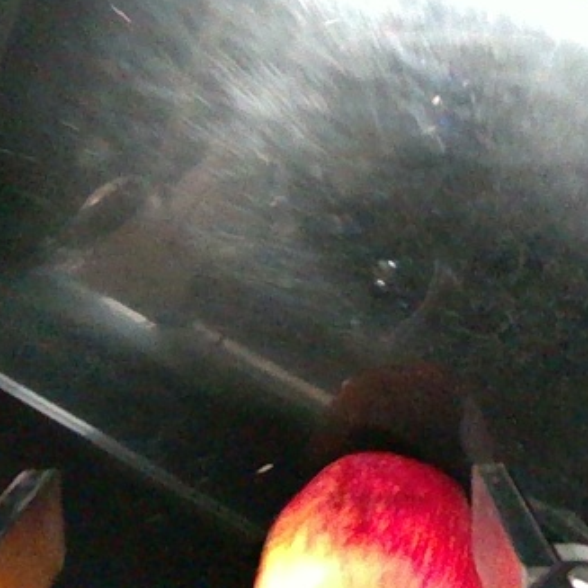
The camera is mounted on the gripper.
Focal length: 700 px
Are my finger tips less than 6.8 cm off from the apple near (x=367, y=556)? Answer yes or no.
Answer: Yes.
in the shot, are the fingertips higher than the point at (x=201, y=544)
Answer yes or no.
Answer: Yes.
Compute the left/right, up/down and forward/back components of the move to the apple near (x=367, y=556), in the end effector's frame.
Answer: 2.4 cm to the right, then 3.0 cm down, then 1.9 cm forward.
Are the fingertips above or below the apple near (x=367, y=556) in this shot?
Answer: Above.
